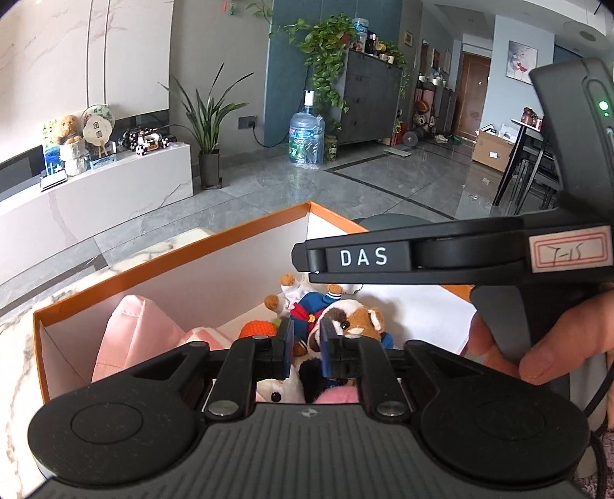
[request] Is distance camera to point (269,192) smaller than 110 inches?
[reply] yes
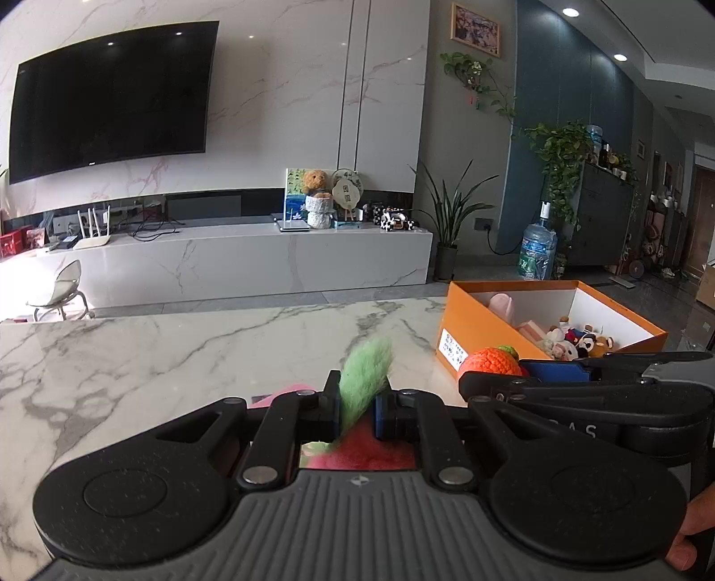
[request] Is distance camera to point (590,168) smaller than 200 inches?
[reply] yes
